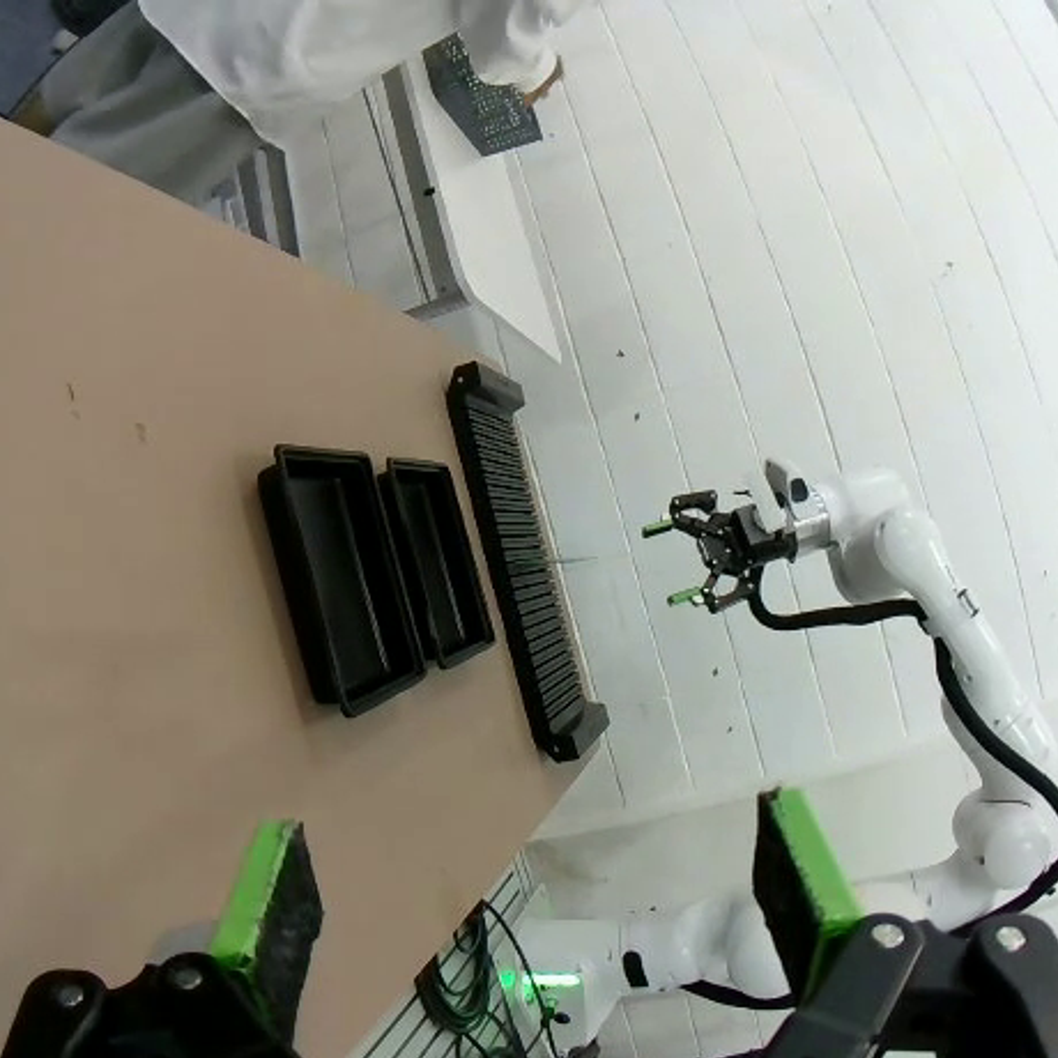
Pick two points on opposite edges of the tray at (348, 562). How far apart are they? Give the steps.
Physical span ≈ 19.0 cm
Edges: (307, 448), (374, 704)
Span in pixels = √((374 − 307)² + (704 − 448)²) = 265 px
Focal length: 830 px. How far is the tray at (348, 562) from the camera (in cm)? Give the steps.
Distance from the camera = focal length × physical span / span in pixels = 830 × 19.0 / 265 = 59.5 cm
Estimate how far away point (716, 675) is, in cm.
209.1
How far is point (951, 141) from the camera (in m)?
1.921
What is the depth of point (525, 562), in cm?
100.3
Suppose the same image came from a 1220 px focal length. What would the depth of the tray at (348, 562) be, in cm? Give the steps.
Distance from the camera = focal length × physical span / span in pixels = 1220 × 19.0 / 265 = 87.5 cm
